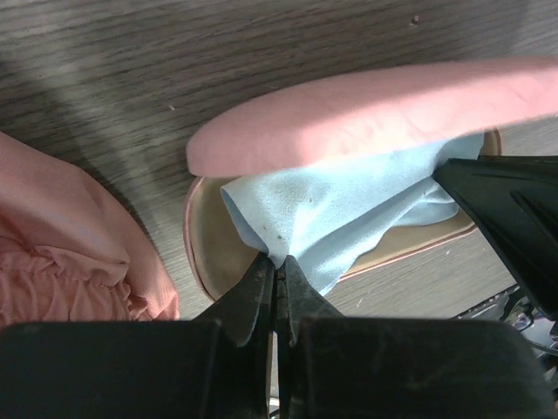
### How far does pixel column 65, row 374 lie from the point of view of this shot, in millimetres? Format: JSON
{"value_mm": 31}

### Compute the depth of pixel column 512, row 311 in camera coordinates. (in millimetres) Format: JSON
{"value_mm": 432}

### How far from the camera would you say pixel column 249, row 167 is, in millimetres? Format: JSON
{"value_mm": 97}

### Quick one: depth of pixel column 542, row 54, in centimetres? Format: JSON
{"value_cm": 18.7}

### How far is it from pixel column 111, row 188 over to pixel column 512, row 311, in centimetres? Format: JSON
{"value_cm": 46.4}

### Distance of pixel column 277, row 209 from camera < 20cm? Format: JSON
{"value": true}

